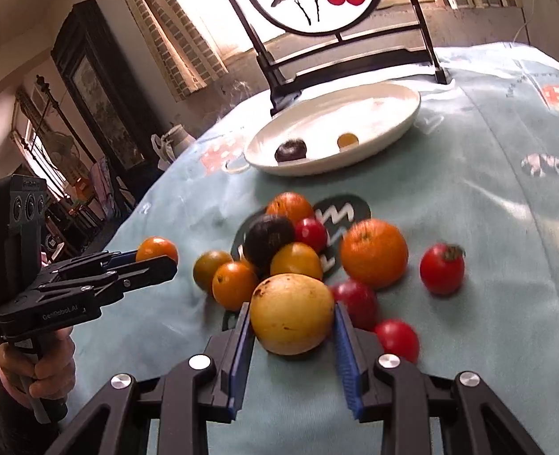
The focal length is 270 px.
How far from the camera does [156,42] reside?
966mm

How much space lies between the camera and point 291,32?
0.473m

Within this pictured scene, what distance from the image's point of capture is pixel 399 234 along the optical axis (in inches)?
6.41

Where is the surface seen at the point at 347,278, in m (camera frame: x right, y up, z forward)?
(0.050, -0.037, 0.193)

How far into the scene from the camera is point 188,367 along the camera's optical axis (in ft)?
0.241

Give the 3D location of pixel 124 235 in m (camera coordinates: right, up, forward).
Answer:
(-0.298, -0.012, 0.463)

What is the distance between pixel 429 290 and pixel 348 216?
106 mm

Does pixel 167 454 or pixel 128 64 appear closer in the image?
pixel 167 454

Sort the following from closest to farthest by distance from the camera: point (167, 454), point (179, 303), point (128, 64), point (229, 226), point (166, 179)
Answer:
point (167, 454) < point (179, 303) < point (229, 226) < point (166, 179) < point (128, 64)

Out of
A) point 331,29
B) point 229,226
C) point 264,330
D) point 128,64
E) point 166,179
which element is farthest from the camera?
point 128,64

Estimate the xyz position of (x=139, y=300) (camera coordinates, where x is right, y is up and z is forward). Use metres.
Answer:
(-0.176, -0.088, 0.300)

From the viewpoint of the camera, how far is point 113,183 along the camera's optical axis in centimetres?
175.0

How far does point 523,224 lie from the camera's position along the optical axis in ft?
0.450

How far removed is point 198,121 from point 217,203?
1.334 metres

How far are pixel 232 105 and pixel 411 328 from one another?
1.278 metres

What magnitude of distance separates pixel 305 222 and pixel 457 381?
170 mm

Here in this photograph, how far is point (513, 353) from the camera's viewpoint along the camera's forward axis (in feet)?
0.304

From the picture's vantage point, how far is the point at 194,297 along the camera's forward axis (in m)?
0.257

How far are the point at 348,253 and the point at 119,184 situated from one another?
2.179 meters

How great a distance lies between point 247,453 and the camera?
0.410 ft

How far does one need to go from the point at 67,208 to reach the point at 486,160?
4.030 metres

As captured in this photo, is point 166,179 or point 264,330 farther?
point 166,179

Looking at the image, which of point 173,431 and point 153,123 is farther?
point 153,123
